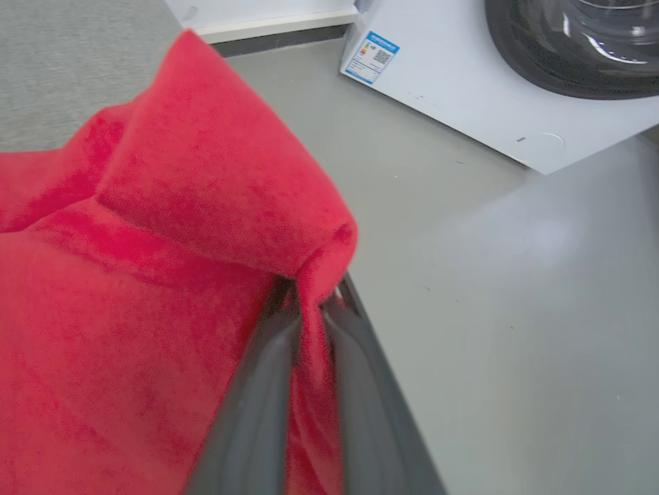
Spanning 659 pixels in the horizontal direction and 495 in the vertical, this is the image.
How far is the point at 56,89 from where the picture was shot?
0.182 meters

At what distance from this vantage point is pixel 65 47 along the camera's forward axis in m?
0.192

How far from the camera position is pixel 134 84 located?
7.97 inches

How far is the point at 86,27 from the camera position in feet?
0.665

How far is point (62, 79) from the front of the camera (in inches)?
7.27

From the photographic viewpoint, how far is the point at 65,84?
0.184 metres

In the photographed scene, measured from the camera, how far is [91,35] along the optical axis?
0.202 meters
